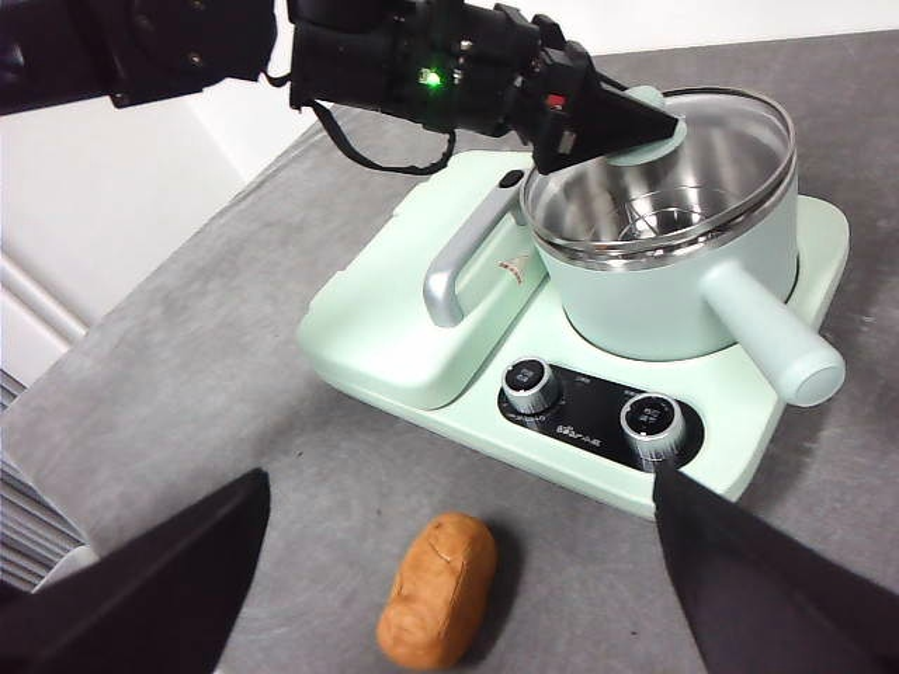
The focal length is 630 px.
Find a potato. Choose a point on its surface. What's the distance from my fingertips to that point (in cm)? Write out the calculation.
Where the fingertips would meet: pixel (466, 486), depth ≈ 12.3 cm
Potato: pixel (438, 591), depth ≈ 36.5 cm
Forward = object depth - fingertip depth = 36.5 - 12.3 = 24.2 cm
Right of the fingertips ≈ -1.4 cm
Down from the fingertips ≈ 11.8 cm
Straight-line distance = √(forward² + right² + down²) = √(24.2² + (-1.4)² + 11.8²) = 27.0 cm
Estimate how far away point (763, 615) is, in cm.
8.5
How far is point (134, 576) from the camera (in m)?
0.083
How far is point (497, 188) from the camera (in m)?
0.473
